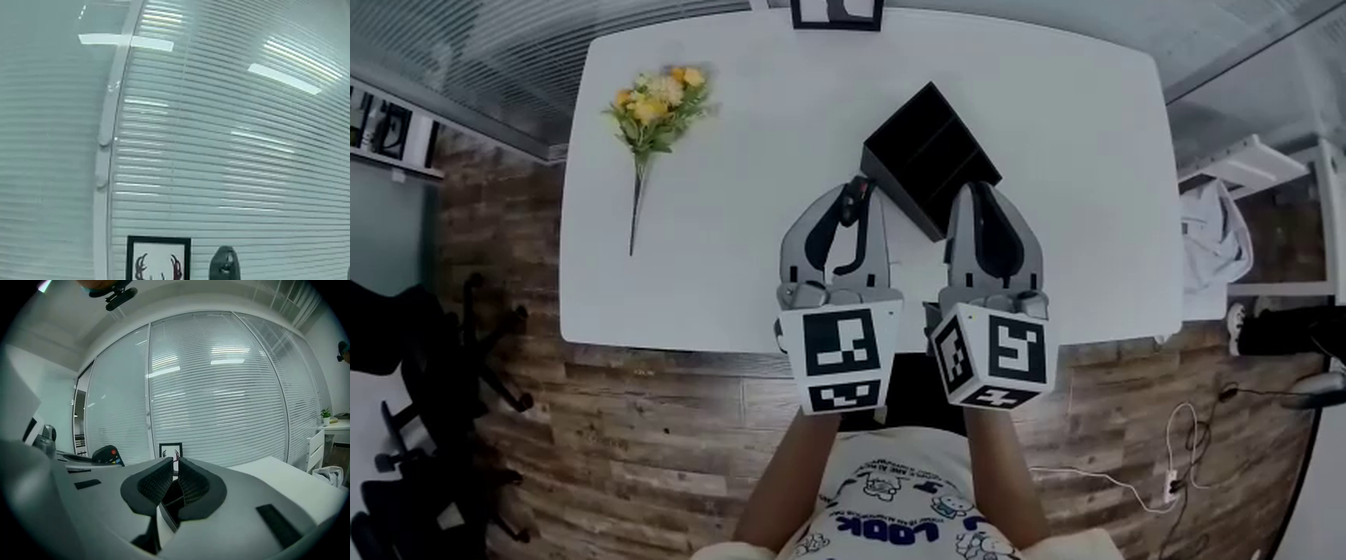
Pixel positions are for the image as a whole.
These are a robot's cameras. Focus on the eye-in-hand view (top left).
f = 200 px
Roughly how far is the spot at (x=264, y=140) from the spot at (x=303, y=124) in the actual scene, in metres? Best guess: 0.179 metres.
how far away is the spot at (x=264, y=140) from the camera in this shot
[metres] Its depth is about 0.574 metres.
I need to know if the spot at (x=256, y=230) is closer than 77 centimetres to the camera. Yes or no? Yes
